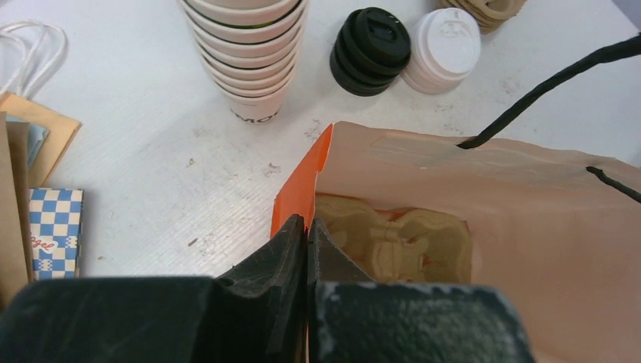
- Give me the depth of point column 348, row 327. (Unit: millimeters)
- It's 31 millimeters away.
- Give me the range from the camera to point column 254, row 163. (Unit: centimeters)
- Somewhere near 39.4 centimeters.
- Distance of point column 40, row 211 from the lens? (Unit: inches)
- It's 12.7 inches away.
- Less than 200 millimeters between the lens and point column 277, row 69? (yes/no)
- No.
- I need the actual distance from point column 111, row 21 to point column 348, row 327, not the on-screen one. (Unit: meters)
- It comes to 0.490 meters.
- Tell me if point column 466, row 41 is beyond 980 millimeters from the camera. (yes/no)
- No.
